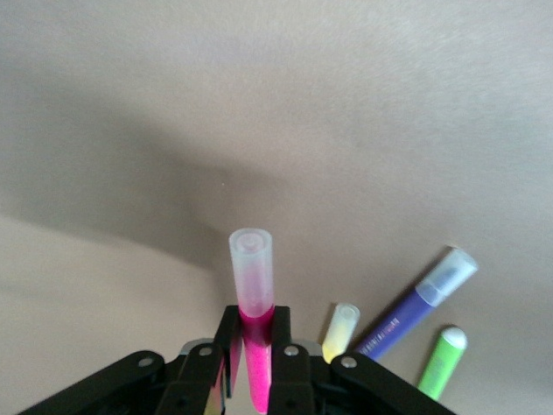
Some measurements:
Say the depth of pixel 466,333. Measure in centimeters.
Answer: Seen from the camera, pixel 466,333 lies at a depth of 23.6 centimeters.
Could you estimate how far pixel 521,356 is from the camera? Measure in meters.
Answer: The z-distance from the camera to pixel 521,356 is 0.252 meters.
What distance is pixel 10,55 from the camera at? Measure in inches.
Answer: Pixel 10,55 sits 5.6 inches from the camera.
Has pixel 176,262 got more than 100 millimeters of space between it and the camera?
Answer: yes
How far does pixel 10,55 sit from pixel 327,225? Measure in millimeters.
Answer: Pixel 327,225 and pixel 10,55 are 163 millimeters apart.
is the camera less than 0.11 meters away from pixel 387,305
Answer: no
